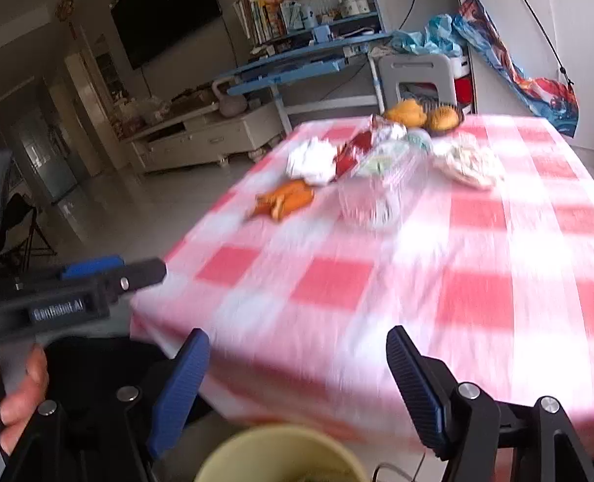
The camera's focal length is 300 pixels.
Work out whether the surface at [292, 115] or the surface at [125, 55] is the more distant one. surface at [125, 55]
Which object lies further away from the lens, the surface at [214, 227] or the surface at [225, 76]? surface at [225, 76]
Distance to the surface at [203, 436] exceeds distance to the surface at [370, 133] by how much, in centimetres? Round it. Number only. 14
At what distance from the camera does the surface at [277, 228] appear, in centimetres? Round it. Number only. 32
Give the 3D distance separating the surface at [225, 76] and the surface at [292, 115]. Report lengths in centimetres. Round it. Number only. 53
